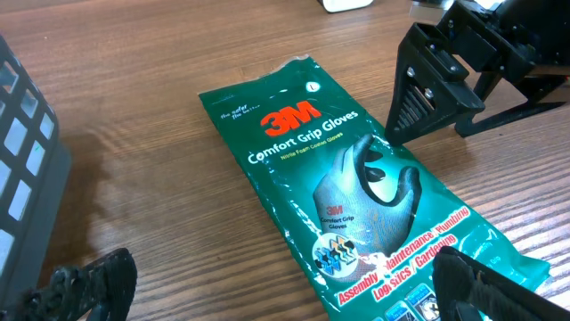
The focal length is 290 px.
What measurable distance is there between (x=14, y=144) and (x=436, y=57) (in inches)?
10.89

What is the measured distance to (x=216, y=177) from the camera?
259 millimetres

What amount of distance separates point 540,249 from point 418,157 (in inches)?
4.35

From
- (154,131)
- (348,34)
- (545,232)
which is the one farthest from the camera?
(348,34)

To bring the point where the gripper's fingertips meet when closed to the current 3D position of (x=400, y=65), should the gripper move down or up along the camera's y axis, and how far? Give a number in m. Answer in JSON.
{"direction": "up", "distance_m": 0.100}

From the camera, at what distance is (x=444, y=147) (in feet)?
0.900

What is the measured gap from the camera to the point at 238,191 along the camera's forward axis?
25.0 cm

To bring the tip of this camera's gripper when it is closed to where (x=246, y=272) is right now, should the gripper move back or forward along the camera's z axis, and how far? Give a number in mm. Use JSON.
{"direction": "forward", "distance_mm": 113}

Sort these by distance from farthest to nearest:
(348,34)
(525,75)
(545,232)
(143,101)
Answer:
(348,34)
(143,101)
(545,232)
(525,75)

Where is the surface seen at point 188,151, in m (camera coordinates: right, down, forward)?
(-0.095, -0.010, 0.279)

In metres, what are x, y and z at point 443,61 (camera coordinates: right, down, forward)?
(0.095, -0.061, 0.175)

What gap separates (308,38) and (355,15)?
3.81 inches

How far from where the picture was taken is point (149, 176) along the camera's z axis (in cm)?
26.2

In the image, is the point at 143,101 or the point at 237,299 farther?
the point at 143,101

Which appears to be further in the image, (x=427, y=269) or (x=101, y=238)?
(x=101, y=238)

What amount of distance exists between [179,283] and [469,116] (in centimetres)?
22.1

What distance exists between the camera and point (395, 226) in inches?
8.16

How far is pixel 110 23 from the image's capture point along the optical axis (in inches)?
17.33

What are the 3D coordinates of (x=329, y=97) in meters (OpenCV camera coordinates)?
(0.044, -0.065, 0.297)

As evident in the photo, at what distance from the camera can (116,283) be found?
0.082 meters

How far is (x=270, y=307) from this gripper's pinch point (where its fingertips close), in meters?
0.119

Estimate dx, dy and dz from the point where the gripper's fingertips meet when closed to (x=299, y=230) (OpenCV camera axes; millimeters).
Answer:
(10, 17, 116)

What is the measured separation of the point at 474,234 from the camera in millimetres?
197

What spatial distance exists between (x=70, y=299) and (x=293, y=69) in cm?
30.2

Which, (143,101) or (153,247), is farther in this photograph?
(143,101)

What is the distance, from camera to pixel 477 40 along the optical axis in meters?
0.170

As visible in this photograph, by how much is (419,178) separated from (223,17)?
0.374m
